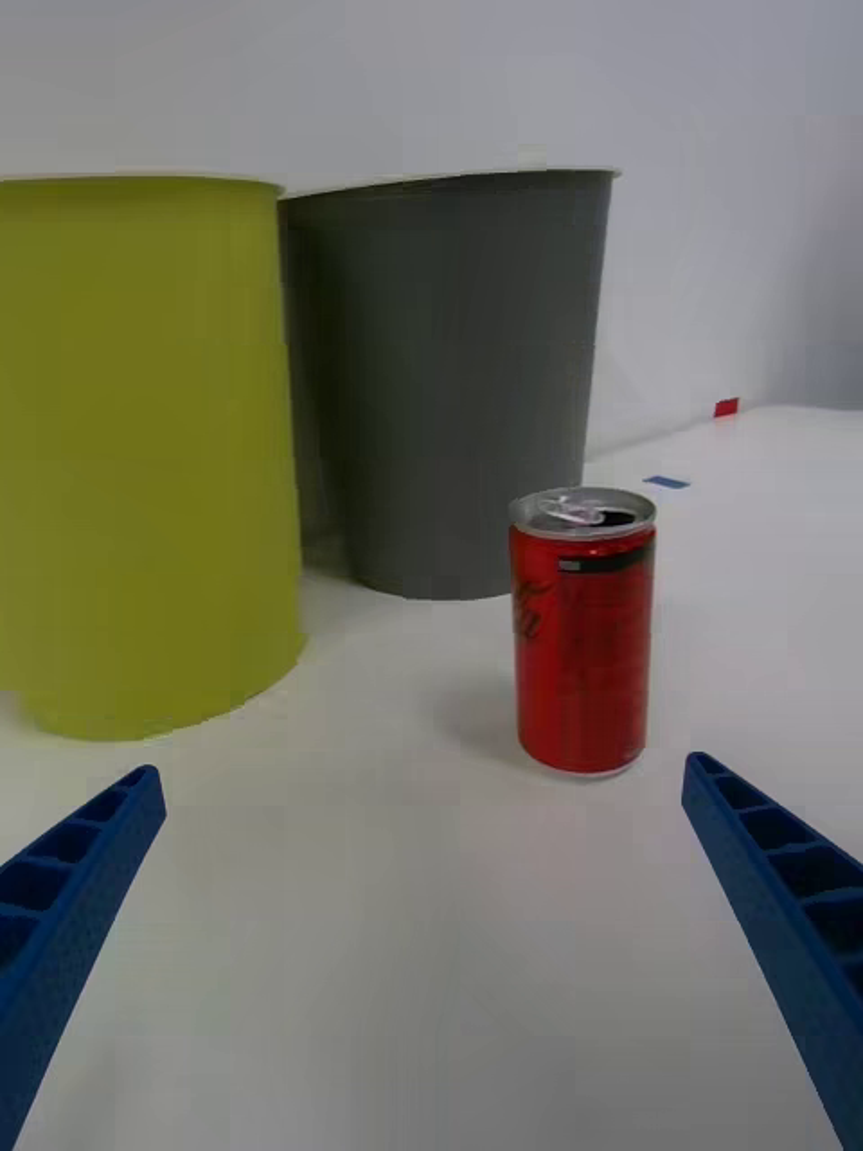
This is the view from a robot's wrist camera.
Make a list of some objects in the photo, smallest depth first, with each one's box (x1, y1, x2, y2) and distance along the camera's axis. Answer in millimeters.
1. red soda can: [511, 487, 656, 775]; 238 mm
2. yellow-green bin: [0, 176, 302, 739]; 296 mm
3. dark gray bin: [280, 171, 615, 599]; 360 mm

